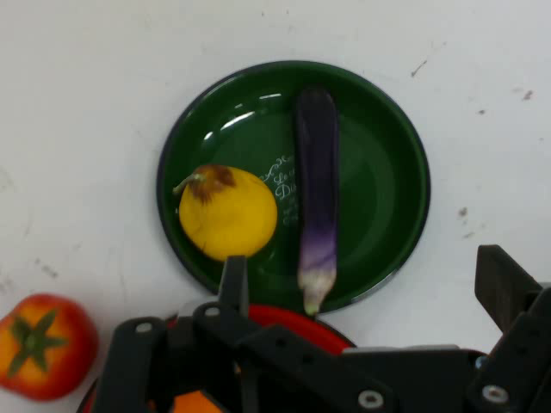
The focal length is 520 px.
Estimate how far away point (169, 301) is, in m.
0.419
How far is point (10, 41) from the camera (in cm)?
51.3
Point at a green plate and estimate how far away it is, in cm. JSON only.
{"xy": [387, 188], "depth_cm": 44.2}
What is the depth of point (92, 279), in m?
0.427
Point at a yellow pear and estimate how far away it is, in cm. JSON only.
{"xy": [228, 213], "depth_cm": 36.9}
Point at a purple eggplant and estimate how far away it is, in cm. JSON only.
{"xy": [317, 199], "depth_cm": 40.9}
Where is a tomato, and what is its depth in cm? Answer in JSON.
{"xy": [41, 344], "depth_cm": 35.1}
